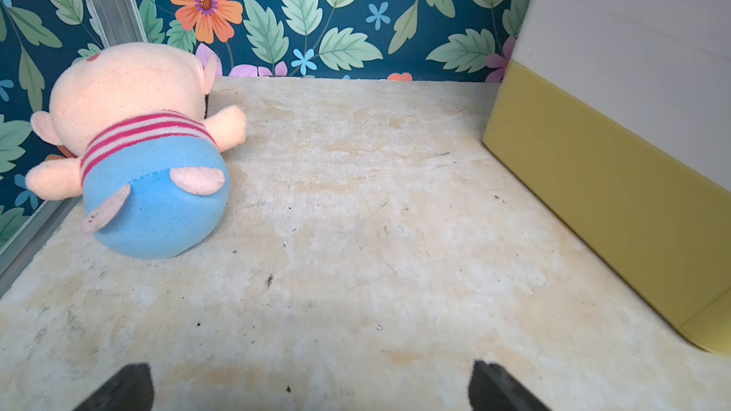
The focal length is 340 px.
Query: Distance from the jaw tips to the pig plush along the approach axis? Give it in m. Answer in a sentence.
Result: To be level with the pig plush, the gripper must still advance 0.114 m.
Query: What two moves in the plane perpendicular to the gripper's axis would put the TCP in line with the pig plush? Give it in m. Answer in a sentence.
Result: Aligning the claw with the pig plush in the gripper frame takes 0.096 m to the left and 0.008 m up.
